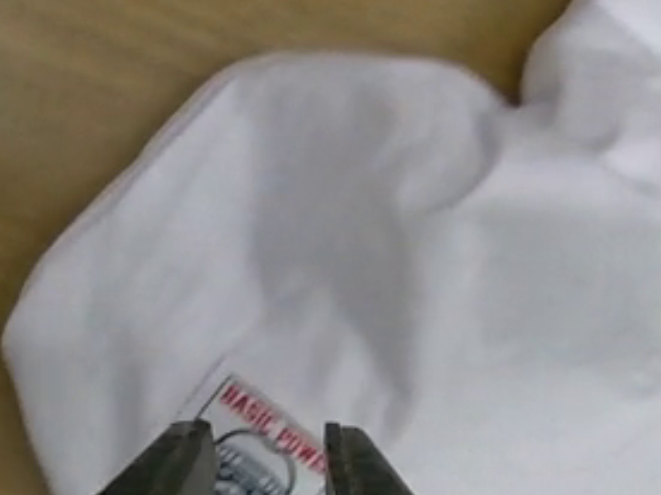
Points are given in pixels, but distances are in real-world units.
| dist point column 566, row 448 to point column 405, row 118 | 11.3 cm |
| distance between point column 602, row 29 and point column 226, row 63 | 9.1 cm |
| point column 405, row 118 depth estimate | 21.7 cm |
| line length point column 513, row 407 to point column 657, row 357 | 4.7 cm |
